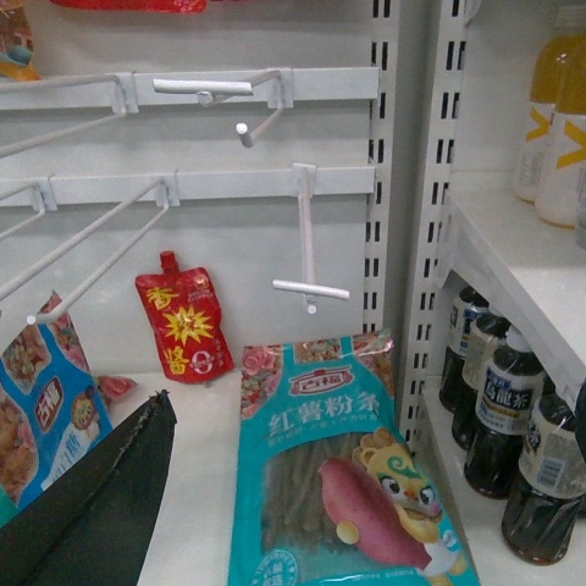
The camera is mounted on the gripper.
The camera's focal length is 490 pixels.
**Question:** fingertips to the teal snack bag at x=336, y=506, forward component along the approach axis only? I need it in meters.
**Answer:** 0.201 m.

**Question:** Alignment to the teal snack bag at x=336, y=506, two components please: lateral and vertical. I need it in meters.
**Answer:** 0.001 m to the left, 0.297 m down.

